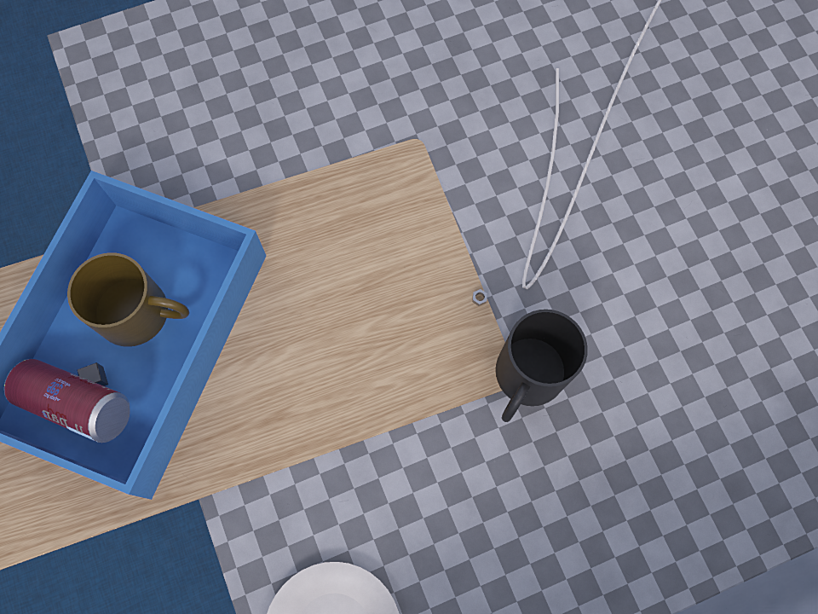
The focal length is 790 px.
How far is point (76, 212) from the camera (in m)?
0.864
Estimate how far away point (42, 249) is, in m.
1.691
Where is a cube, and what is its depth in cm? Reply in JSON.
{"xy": [94, 373], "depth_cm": 85.8}
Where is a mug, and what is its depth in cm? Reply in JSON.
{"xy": [540, 358], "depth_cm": 89.1}
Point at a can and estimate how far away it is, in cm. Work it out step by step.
Pixel: (67, 400)
Opposite edges: (9, 373), (125, 424)
Size in the image = sqrt((125 - 9)**2 + (424 - 373)**2) = 127 px
Actual size ~ 13.9 cm
Depth = focal length * actual size / size in the image = 790 * 13.9 / 127 = 86.5 cm
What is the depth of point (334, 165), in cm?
96.5
